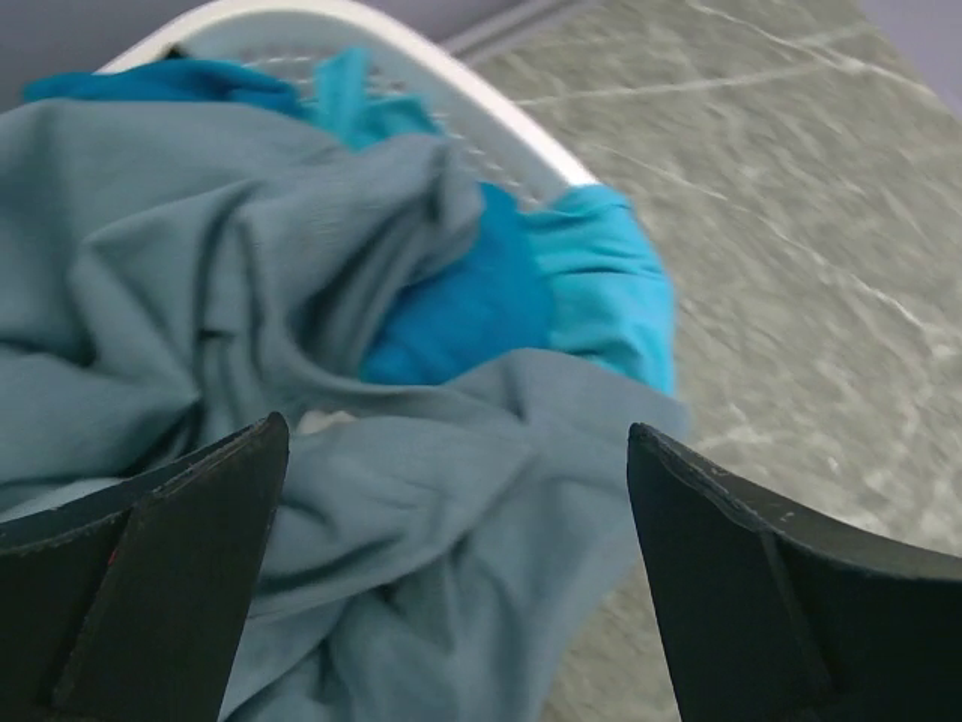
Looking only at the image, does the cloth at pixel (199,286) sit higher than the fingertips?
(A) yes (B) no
(A)
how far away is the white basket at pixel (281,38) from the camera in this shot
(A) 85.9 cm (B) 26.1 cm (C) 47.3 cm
(B)
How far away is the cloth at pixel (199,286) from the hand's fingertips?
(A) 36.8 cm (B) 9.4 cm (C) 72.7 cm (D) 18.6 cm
(B)
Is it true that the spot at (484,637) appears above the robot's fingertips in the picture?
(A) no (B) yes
(A)
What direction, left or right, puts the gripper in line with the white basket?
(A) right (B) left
(B)
